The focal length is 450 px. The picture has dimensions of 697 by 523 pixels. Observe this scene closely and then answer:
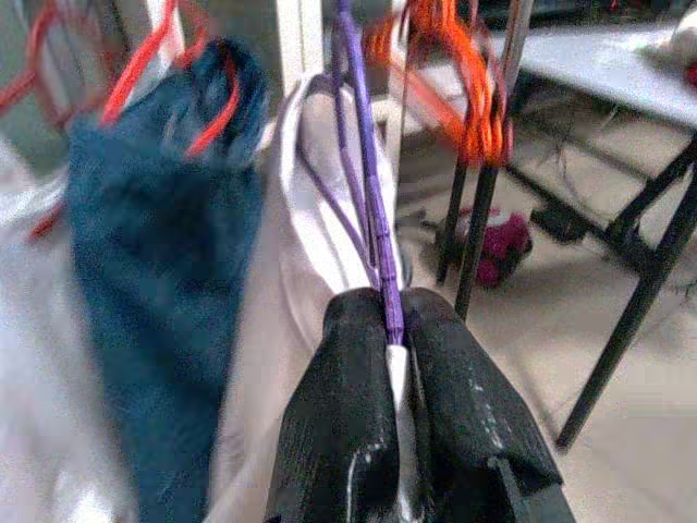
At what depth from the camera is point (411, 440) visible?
0.214ft

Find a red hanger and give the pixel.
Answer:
(141,65)

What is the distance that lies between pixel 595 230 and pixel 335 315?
0.848 meters

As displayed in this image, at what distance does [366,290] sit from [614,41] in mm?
1099

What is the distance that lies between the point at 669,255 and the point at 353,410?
0.790m

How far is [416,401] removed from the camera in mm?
67

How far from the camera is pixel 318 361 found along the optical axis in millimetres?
72

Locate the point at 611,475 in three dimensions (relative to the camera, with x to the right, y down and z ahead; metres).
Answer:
(0.508, 0.417, 0.857)

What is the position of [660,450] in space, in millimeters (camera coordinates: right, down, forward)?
(623, 381, 886)

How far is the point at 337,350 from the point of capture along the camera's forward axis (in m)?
0.071

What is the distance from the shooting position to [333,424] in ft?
0.194

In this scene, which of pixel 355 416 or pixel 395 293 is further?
pixel 395 293

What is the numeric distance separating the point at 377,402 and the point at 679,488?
3.568 feet

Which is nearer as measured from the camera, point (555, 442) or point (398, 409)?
point (398, 409)

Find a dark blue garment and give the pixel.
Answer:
(163, 250)

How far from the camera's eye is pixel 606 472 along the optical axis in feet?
2.824

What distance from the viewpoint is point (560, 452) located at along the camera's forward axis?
87.8 centimetres

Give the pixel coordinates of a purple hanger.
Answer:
[370,207]

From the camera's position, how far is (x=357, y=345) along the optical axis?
0.070 metres
